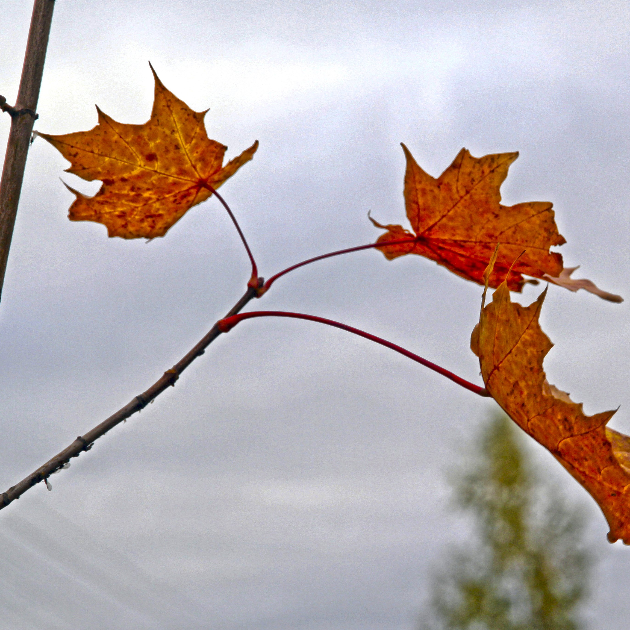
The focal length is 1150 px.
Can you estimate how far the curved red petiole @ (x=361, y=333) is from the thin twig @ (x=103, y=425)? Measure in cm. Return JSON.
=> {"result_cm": 8.2}
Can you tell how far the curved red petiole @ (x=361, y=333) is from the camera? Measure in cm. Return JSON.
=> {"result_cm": 35.3}
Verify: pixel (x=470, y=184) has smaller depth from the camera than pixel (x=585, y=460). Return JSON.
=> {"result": false}
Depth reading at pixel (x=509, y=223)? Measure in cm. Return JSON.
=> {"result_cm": 37.7}
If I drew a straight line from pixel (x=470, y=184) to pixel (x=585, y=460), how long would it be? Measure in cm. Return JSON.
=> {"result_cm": 11.2}
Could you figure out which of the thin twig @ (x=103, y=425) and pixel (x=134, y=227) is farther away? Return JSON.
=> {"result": "pixel (x=134, y=227)"}
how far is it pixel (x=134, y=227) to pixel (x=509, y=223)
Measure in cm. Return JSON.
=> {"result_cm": 12.8}
